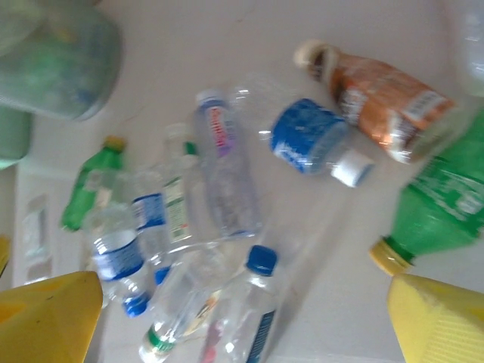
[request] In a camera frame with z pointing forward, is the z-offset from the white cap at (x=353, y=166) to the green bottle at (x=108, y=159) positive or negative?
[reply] positive
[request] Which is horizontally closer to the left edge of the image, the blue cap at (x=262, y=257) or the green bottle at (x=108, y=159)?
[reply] the green bottle
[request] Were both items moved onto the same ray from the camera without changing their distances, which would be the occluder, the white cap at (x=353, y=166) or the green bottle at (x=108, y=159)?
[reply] the white cap
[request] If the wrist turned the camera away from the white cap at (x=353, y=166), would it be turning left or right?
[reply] left
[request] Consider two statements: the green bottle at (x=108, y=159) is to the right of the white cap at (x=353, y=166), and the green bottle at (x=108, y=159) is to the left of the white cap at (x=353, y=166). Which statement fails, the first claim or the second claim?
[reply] the first claim
